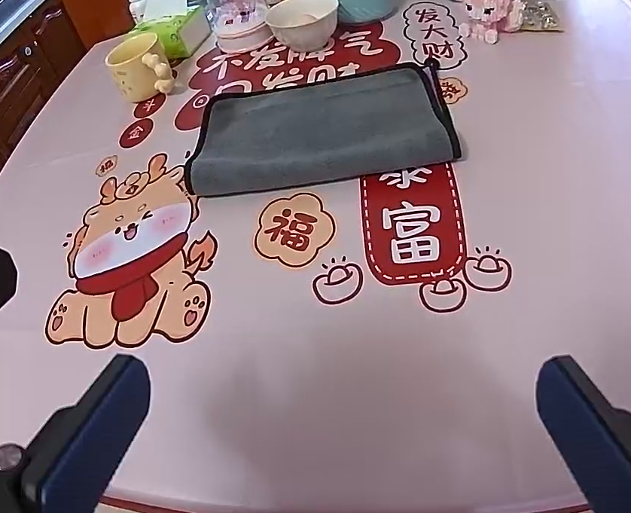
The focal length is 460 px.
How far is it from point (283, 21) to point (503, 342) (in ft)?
1.849

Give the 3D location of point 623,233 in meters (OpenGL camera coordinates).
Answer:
(0.288, 0.017, -0.362)

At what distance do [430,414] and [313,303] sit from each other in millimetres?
139

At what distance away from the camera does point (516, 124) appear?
18.50 inches

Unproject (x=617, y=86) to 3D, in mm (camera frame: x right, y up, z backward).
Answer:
(389, 215, -472)

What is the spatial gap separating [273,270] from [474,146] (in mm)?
250

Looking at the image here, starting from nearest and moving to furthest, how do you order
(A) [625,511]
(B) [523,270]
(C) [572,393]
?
(A) [625,511]
(C) [572,393]
(B) [523,270]

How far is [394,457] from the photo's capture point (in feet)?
1.021

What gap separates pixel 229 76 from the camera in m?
0.657

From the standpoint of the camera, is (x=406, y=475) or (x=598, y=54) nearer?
(x=406, y=475)

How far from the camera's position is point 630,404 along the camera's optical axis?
11.07 inches

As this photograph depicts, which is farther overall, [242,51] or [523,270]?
[242,51]

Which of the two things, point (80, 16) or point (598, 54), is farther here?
point (80, 16)

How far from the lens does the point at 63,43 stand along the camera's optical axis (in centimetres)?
169.0

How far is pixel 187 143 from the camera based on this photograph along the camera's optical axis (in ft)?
1.888

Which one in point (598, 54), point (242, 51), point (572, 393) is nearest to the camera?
point (572, 393)

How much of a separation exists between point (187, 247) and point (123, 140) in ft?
0.876

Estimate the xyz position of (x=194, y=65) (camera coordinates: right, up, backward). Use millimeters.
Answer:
(-207, 317, -707)

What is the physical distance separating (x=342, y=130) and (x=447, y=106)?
0.128m

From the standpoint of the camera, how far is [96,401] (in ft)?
0.304

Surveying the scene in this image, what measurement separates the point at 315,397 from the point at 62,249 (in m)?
0.376

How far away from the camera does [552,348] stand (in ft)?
1.070

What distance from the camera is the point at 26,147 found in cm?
70.4
